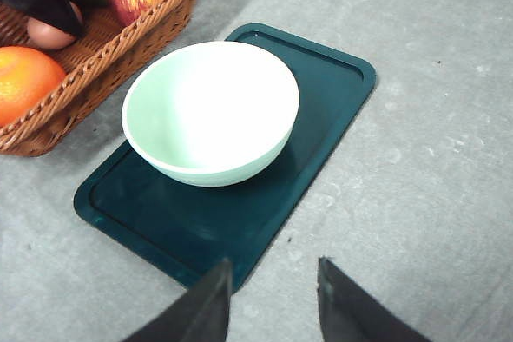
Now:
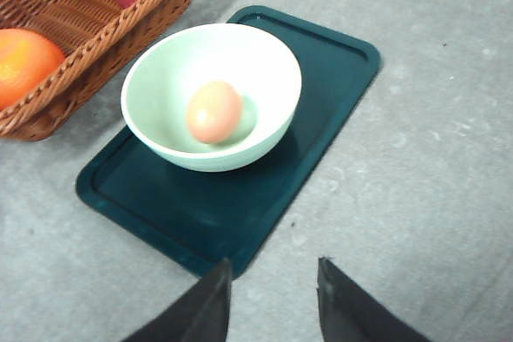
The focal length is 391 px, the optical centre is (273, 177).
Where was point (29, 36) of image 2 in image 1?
[30, 53]
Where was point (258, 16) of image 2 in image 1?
[256, 34]
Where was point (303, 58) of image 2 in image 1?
[300, 74]
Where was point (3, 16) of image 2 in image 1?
[5, 33]
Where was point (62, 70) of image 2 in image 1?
[62, 87]
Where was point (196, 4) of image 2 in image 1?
[196, 22]
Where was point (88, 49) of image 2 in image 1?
[88, 66]
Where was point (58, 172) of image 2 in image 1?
[57, 187]
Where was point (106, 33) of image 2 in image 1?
[106, 51]
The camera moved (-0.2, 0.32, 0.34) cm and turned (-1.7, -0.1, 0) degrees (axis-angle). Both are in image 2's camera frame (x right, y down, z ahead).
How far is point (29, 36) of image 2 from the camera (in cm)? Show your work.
Match in image 1: (30, 53)
Lens distortion: small
With the camera's turn undone = (30, 53) rotated by (1.7, 0.1, 0) degrees = (29, 40)
Shift in y = 40 − 36 = 4 px, too small to triangulate
Depth by eye ≈ 32.9 cm
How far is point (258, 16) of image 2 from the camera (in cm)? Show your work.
Match in image 1: (256, 34)
Lens distortion: small
With the camera's turn undone = (256, 34) rotated by (1.7, 0.1, 0) degrees = (256, 21)
Shift in y = 21 − 16 = 5 px, too small to triangulate
Depth by eye ≈ 41.5 cm
